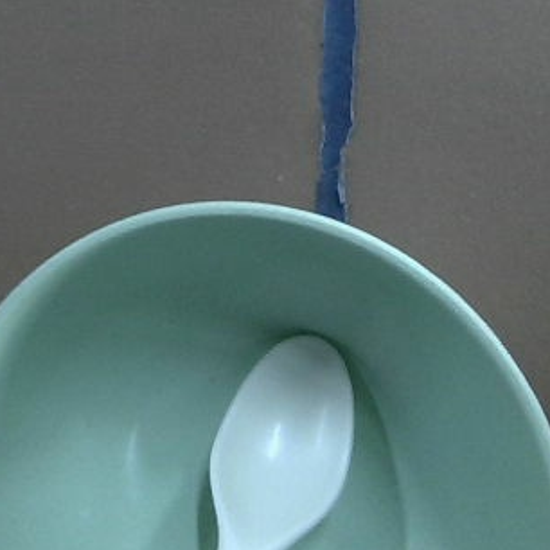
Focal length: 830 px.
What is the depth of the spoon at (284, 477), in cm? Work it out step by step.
Real span: about 3.2 cm
Endpoints: (211, 471), (342, 483)
Apparent span = sqrt((342 - 211)^2 + (483 - 471)^2) = 132 px
Distance = focal length * real span / apparent span = 830 * 3.2 / 132 = 20.1 cm
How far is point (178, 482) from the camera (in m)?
0.22
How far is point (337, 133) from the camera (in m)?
0.22
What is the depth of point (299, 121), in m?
0.23
